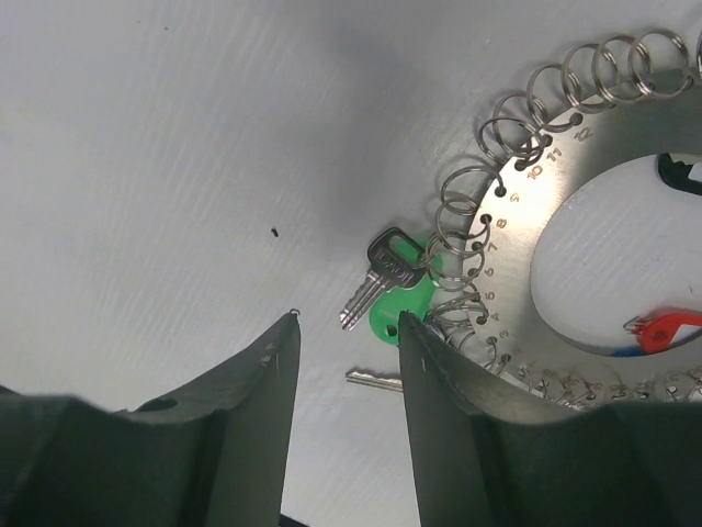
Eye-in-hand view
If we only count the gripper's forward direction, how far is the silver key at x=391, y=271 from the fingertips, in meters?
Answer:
approximately 0.029 m
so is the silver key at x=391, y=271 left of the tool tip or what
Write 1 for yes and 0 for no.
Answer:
0
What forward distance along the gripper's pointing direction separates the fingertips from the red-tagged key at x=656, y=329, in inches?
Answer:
approximately 0.5 in
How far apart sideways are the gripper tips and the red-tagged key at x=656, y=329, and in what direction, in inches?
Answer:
5.1 in to the right
